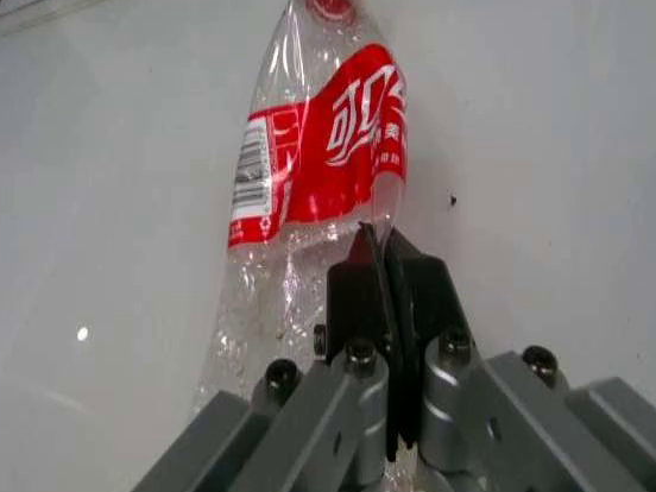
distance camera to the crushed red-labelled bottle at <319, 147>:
5.9 inches
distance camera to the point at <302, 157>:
6.0 inches
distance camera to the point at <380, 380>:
3.3 inches
